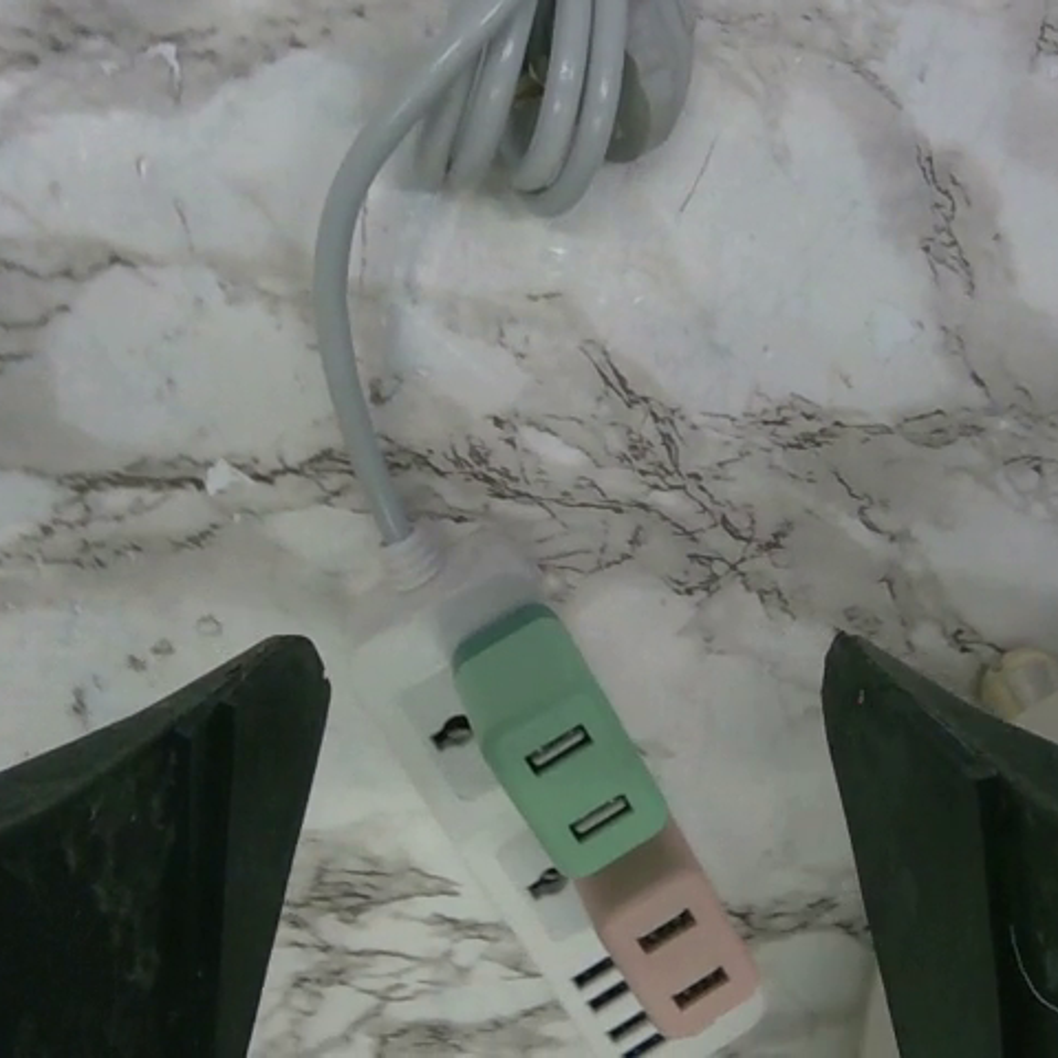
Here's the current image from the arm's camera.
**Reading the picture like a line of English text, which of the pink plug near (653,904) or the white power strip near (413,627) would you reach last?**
the pink plug

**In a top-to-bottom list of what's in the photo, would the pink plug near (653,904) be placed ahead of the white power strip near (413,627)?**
no

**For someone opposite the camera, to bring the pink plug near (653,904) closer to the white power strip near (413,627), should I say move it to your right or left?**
right

